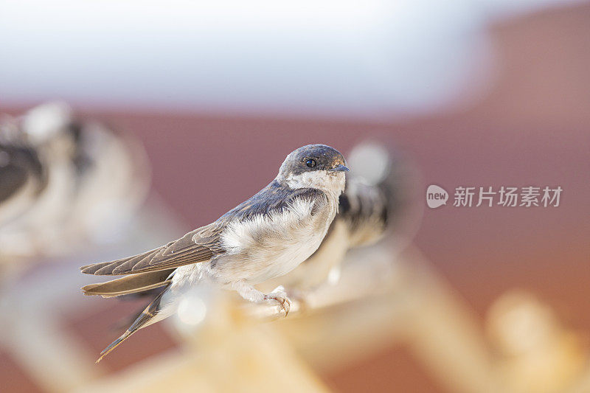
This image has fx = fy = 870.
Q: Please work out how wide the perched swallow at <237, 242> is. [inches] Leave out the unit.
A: 1.9
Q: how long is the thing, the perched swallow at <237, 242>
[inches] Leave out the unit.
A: 5.0
